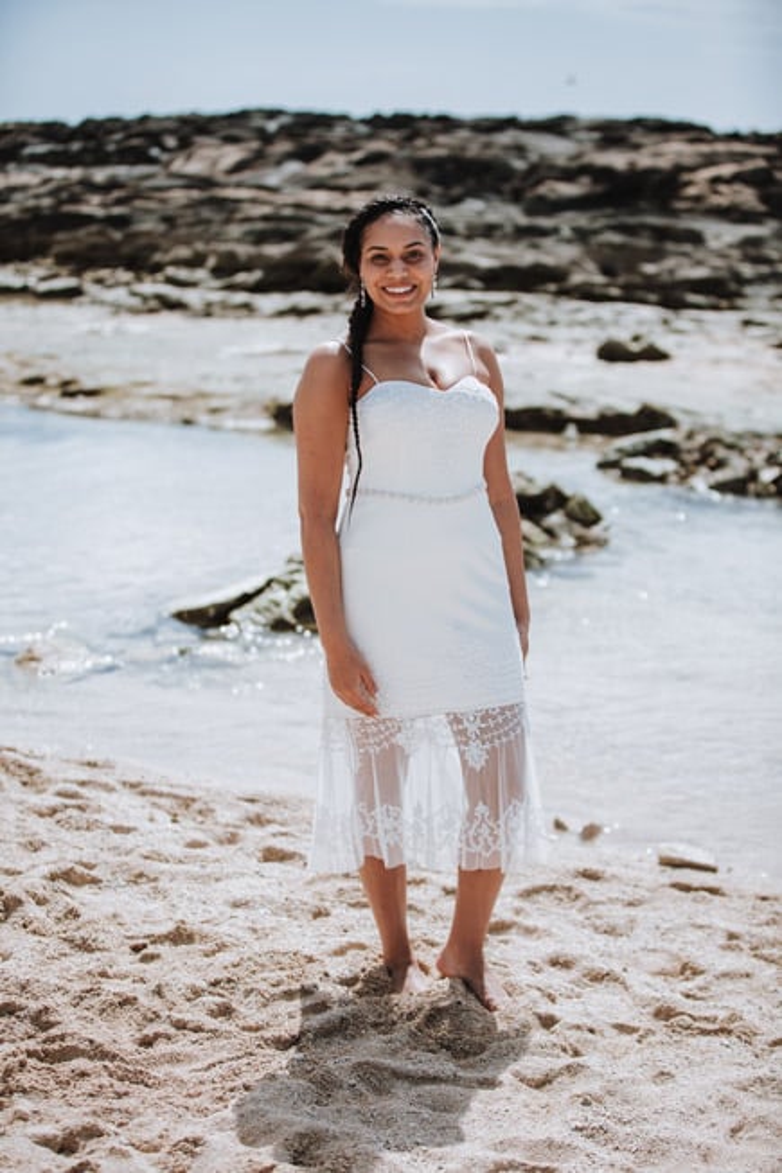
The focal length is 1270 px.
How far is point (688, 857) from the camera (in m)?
4.031
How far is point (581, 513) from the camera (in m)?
8.492
